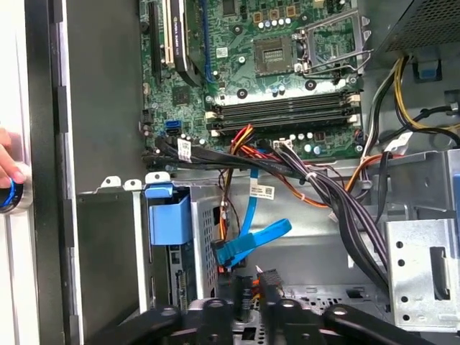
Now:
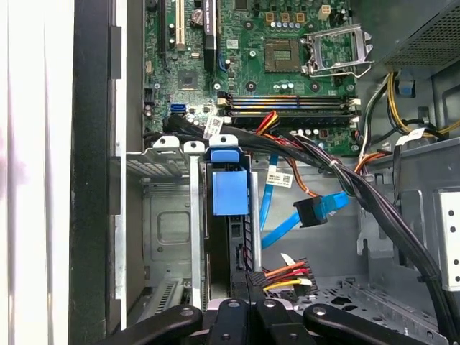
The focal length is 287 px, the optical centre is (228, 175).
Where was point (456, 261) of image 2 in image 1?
[404, 299]
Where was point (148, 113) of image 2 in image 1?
[146, 133]
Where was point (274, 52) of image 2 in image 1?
[265, 54]
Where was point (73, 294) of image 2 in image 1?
[41, 310]
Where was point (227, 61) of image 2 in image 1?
[215, 72]
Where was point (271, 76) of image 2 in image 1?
[263, 80]
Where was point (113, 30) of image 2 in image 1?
[59, 90]
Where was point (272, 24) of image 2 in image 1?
[260, 25]
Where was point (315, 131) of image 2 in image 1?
[309, 135]
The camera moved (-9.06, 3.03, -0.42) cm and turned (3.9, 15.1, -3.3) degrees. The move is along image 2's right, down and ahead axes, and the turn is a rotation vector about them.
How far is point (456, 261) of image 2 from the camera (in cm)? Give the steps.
In image 1: (404, 299)
Lens distortion: small
Corrected for the turn = (404, 299) rotated by (-3.9, -15.1, 3.3) degrees = (309, 315)
Disparity in x = 309 - 456 = -147 px
Pixels from centre = 309 - 228 = 81 px
Depth = (focal length * move right - pixels from centre * move ahead) / disparity = (287 * (-9.06) - 81 * (-0.42)) / (-147) = (-2600.22 - (-34.02)) / (-147) = -2566.2 / (-147) = 17.5 cm
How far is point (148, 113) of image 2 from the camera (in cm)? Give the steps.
In image 1: (146, 133)
Lens distortion: small
Corrected for the turn = (146, 133) rotated by (-3.9, -15.1, 3.3) degrees = (59, 142)
Disparity in x = 59 - 148 = -89 px
Pixels from centre = 59 - 228 = -169 px
Depth = (focal length * move right - pixels from centre * move ahead) / disparity = (287 * (-9.06) - (-169) * (-0.42)) / (-89) = (-2600.22 - 70.98) / (-89) = -2671.2 / (-89) = 30.0 cm
